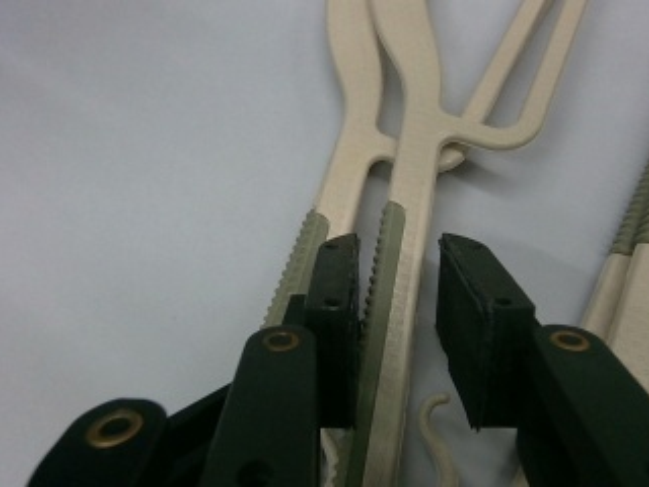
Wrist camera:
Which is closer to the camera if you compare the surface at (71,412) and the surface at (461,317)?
surface at (461,317)

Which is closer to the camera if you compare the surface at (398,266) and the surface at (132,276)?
surface at (398,266)

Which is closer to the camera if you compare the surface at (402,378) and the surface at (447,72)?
surface at (402,378)

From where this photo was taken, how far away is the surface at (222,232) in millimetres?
128

